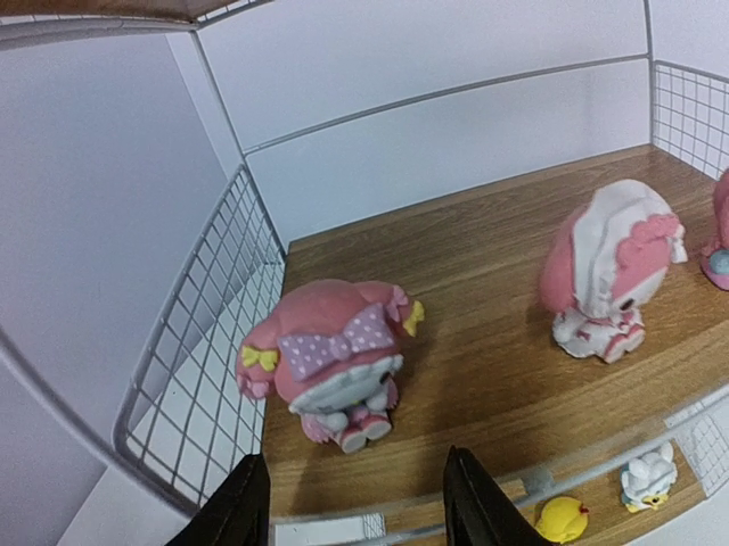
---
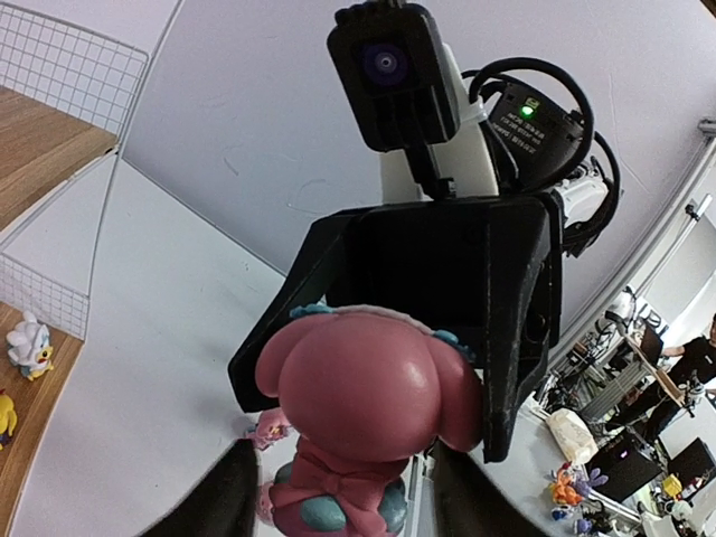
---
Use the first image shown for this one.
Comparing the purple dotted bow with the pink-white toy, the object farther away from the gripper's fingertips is the pink-white toy.
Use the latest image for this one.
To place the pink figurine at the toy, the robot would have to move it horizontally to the left in the image.
